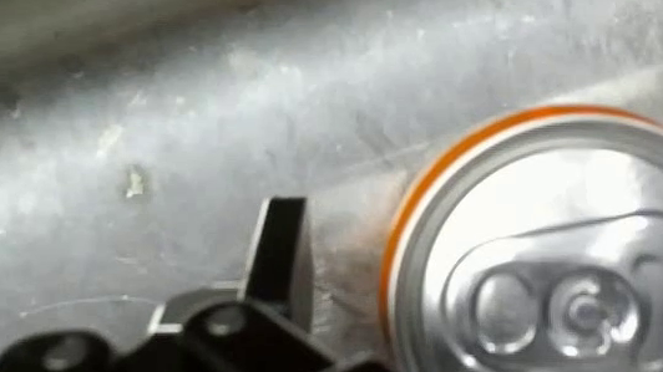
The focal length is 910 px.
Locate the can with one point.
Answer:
(588, 270)

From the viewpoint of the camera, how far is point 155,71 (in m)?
0.218

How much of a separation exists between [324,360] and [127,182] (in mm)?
122

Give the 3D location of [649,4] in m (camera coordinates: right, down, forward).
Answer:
(0.074, -0.043, 0.208)

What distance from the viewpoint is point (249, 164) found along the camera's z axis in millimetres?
218

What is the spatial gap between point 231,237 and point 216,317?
0.335ft

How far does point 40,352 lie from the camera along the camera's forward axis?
0.110 meters

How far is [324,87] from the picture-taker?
21.5cm

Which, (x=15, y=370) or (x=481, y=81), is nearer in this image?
(x=15, y=370)

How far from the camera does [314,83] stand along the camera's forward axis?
21.5 cm

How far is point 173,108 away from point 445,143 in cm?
6.5

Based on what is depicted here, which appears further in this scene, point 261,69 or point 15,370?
point 261,69

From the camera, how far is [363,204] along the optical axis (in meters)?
0.216

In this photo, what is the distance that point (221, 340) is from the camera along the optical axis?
0.114 meters

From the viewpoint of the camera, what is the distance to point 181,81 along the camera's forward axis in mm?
218

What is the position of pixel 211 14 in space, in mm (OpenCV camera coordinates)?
(-28, -41, 215)
